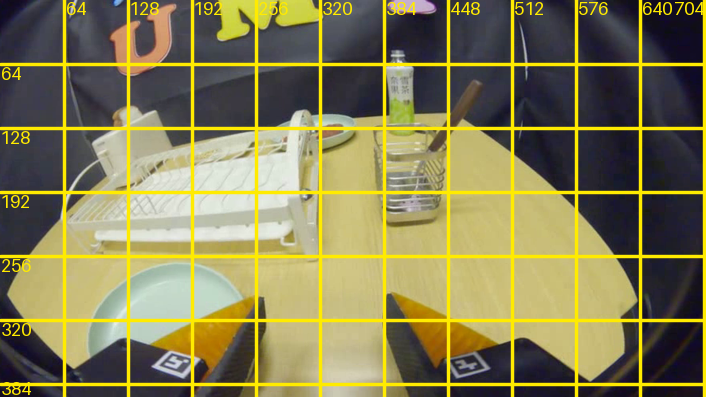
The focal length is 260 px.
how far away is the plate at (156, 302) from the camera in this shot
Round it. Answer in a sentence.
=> In this image, the depth of the plate at (156, 302) is roughly 18 centimetres.
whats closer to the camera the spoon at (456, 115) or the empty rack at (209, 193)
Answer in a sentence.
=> Of the spoon at (456, 115) and the empty rack at (209, 193), the camera is closer to the spoon.
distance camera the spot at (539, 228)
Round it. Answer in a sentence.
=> The range from the camera to the spot at (539, 228) is 25 centimetres.
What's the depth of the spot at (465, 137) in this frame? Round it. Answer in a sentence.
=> The spot at (465, 137) is at a depth of 52 centimetres.
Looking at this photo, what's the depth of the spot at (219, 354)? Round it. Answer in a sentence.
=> Seen from the camera, the spot at (219, 354) lies at a depth of 7 centimetres.
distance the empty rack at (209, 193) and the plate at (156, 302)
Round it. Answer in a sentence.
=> As the crow flies, the empty rack at (209, 193) to the plate at (156, 302) is 23 centimetres.
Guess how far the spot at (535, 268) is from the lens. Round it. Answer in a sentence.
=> In camera coordinates, the spot at (535, 268) has a depth of 20 centimetres.
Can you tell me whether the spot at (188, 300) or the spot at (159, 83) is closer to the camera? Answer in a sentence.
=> Between the spot at (188, 300) and the spot at (159, 83), the one that comes first in depth is the spot at (188, 300).
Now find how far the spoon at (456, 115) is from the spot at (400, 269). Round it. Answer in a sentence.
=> The spot at (400, 269) and the spoon at (456, 115) are 18 centimetres apart.
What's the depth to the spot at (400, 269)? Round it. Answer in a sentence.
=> Relative to the camera, the spot at (400, 269) sits at a depth of 23 centimetres.
